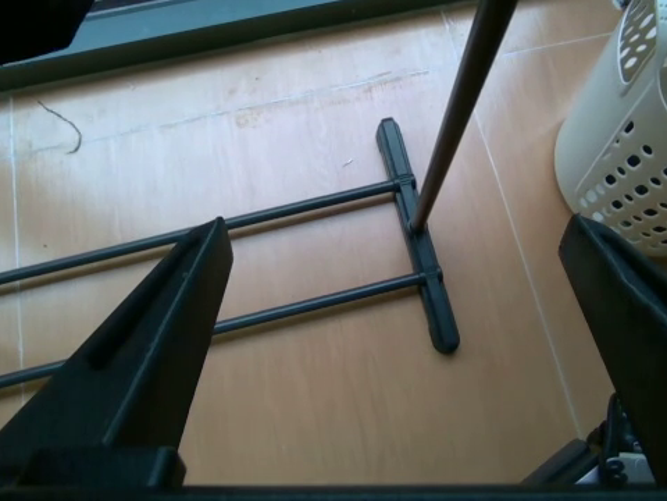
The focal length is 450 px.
sensor-to-spot at pixel x=382, y=227 distance ... 76.2 cm
the spot at pixel x=221, y=86 camera distance ... 85.6 cm
farther from viewpoint the spot at pixel x=305, y=187 vs the spot at pixel x=478, y=416 ... the spot at pixel x=305, y=187
